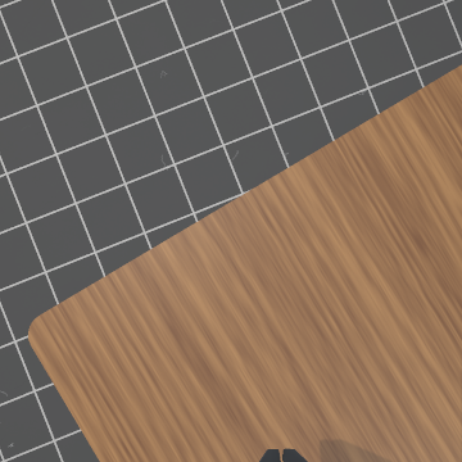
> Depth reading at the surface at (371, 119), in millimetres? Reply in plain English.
173 mm.
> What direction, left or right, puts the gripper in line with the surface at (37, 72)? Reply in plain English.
Left!
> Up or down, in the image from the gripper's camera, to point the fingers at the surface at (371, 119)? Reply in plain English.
Looks like up.
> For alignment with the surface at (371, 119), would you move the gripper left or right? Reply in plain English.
The answer is right.
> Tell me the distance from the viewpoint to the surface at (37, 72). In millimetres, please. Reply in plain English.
172 mm or so.
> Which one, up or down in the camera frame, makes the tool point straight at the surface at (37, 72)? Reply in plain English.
Looks like up.
